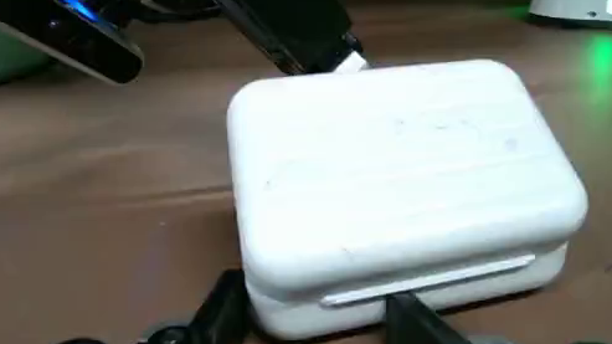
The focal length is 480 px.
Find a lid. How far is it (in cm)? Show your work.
Pixel: (375, 174)
Opposite edges: (234, 194), (559, 147)
Span in pixels = √((559 - 234)² + (194 - 147)²) = 328 px
True span ≈ 10.7 cm
Depth = focal length × true span / span in pixels = 480 × 10.7 / 328 = 15.7 cm
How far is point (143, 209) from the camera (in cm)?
22.5
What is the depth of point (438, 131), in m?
0.160
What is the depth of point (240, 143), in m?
0.153
